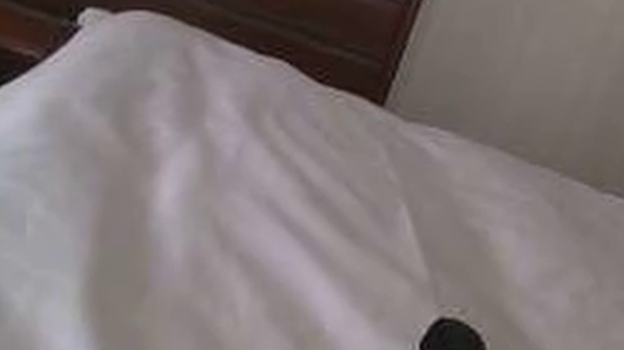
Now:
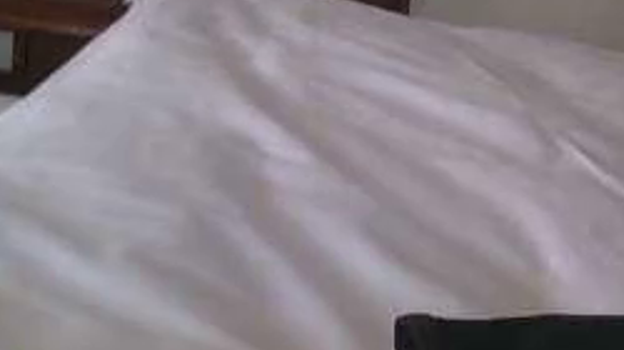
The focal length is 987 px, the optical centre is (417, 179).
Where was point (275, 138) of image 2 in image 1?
out of view
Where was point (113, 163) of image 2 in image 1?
out of view
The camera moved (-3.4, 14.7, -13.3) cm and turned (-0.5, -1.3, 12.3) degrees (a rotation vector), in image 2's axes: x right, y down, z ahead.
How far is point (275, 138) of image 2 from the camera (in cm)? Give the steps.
Same point in image 1: out of view, so can't triangulate
Depth by eye ~ 58.4 cm
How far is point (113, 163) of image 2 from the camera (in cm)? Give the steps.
Same point in image 1: out of view, so can't triangulate
Depth by eye ~ 49.2 cm
